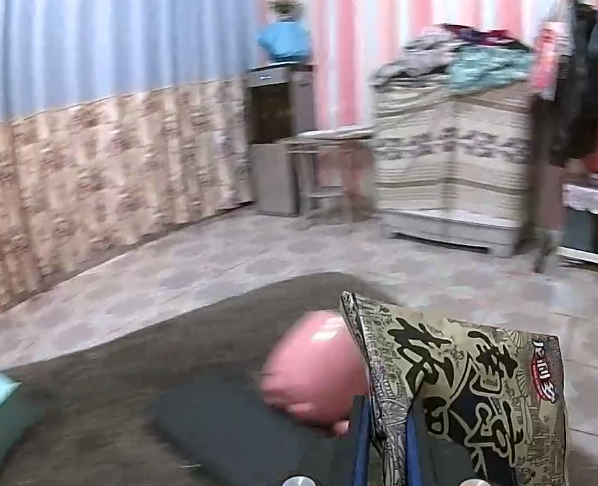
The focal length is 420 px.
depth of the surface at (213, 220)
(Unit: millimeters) Around 2945 mm.
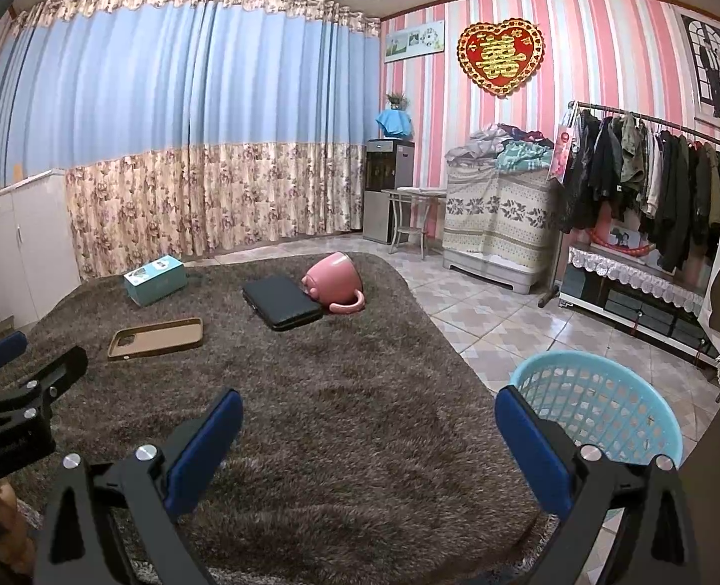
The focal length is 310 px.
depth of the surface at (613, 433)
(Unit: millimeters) Around 301 mm.
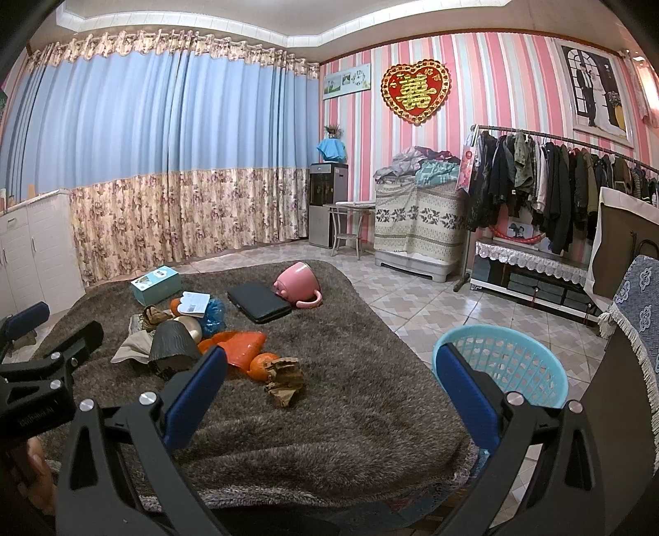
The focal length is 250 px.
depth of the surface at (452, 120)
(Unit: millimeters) Around 1962 mm.
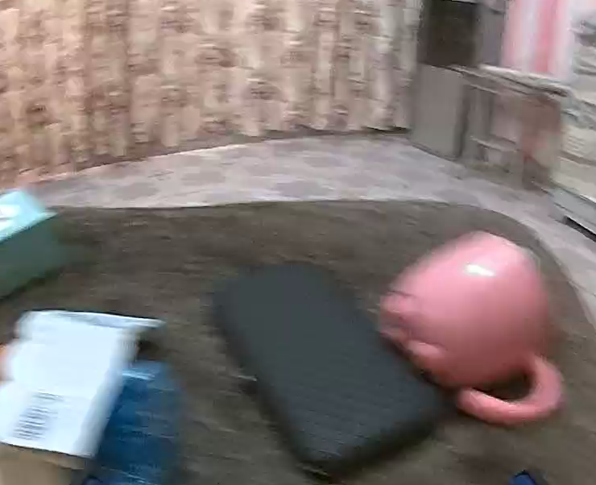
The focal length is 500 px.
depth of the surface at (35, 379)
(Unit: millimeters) Around 180 mm.
